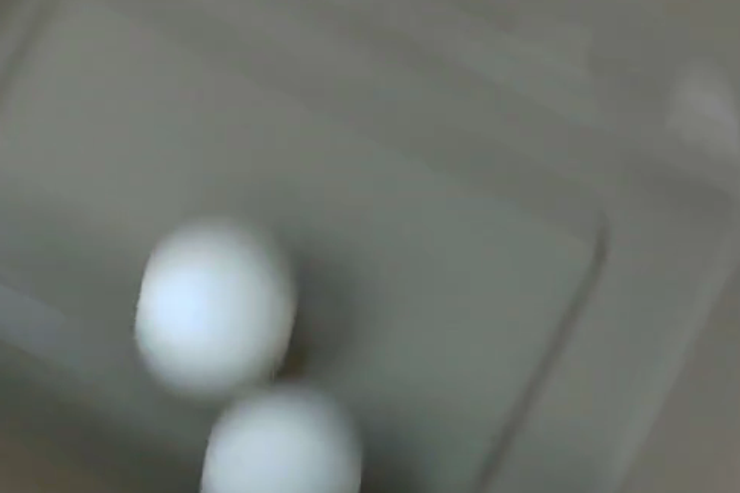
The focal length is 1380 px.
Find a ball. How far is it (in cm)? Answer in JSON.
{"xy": [218, 285], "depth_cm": 33.8}
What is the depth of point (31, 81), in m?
0.39
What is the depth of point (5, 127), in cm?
38.3
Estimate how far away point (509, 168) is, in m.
0.38
